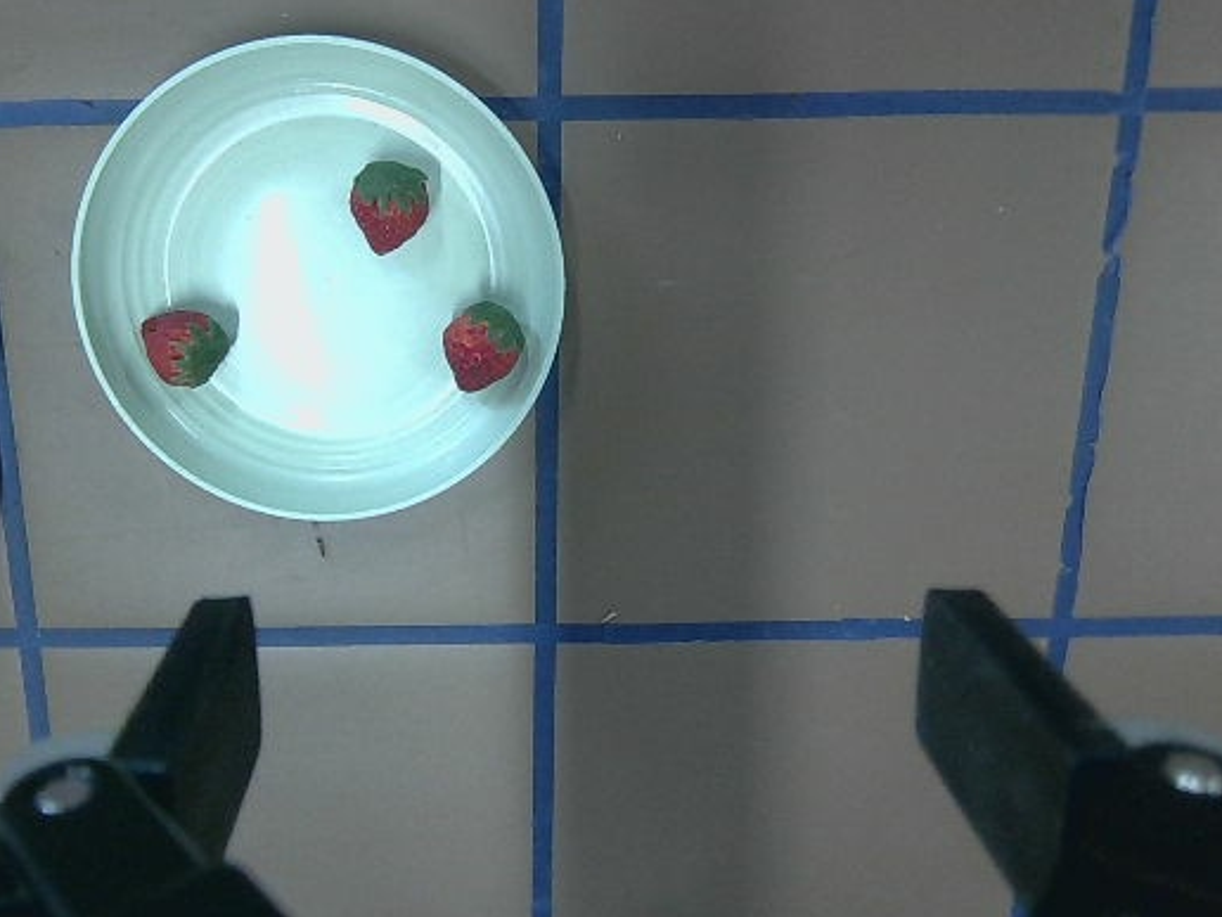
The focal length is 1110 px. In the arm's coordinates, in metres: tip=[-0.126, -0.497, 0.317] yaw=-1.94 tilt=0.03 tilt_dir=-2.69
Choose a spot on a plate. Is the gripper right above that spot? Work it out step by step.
Plate: at (332, 413)
Spot straight below the gripper: (535, 278)
Gap right in the picture ≈ -0.088 m
Gap up in the picture ≈ -0.060 m
Picture right, in the arm's axes = (cos(yaw), sin(yaw)) = (cos(-1.94), sin(-1.94)) = (-0.361, -0.933)
Picture up, in the arm's axes = (-sin(yaw), cos(yaw)) = (0.933, -0.361)
Move = gap right * picture right + gap up * picture up = -0.088 * (-0.361, -0.933) + (-0.060) * (0.933, -0.361) = (-0.024, 0.104) m
Target = tip + move = (-0.126, -0.497) + (-0.024, 0.104) = (-0.150, -0.393) m
Distance to move = sqrt((-0.024)^2 + 0.104^2) = 0.107 m
Lined up (within 0.02 m)? 0.107 >= 0.02, so no
